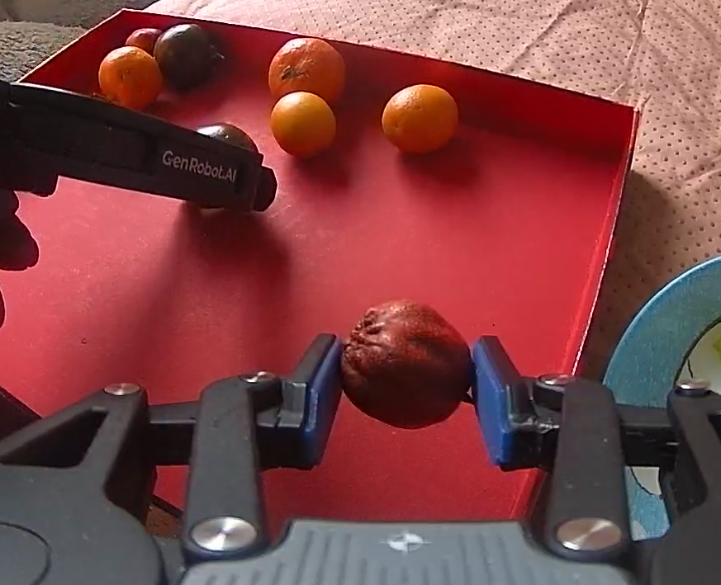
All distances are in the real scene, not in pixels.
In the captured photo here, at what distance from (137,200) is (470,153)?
0.165 m

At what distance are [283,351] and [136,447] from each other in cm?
14.8

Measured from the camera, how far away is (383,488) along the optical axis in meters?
0.195

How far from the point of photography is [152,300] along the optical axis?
25.1cm

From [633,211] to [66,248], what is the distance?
0.266m

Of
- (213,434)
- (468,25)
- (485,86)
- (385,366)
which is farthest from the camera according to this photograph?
(468,25)

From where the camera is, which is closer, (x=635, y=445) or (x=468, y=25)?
(x=635, y=445)

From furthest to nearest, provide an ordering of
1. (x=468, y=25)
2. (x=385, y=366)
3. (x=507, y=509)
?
1. (x=468, y=25)
2. (x=507, y=509)
3. (x=385, y=366)

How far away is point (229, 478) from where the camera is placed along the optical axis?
7.2 cm

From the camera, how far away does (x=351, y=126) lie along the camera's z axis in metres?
0.310

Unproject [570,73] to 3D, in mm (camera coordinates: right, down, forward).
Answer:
(122, -126, 328)

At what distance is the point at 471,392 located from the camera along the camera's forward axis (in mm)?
133

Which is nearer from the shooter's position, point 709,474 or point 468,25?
point 709,474

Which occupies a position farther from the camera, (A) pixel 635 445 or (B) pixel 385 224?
(B) pixel 385 224

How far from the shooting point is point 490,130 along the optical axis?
0.972 feet

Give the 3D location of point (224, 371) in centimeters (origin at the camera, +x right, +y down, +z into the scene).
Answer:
(-5.1, 3.0, 22.8)

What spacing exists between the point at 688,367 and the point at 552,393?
14.2cm

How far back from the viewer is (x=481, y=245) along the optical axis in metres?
0.255

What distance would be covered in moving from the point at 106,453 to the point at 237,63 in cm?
32.0

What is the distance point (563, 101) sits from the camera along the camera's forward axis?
0.273 m

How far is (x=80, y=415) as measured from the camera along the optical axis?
8.4 centimetres

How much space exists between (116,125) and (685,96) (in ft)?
1.009

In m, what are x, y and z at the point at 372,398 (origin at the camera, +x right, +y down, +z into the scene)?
(0.002, 0.023, 0.132)
